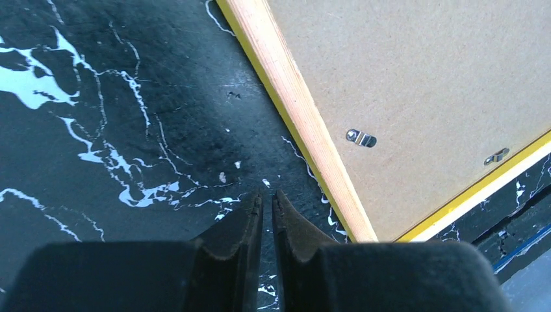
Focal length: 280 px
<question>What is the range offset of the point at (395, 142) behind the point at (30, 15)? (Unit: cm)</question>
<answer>8.4 centimeters</answer>
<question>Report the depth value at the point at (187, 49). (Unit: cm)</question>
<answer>12.9 centimeters</answer>
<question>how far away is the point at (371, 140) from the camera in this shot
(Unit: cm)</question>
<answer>18.3 centimeters</answer>
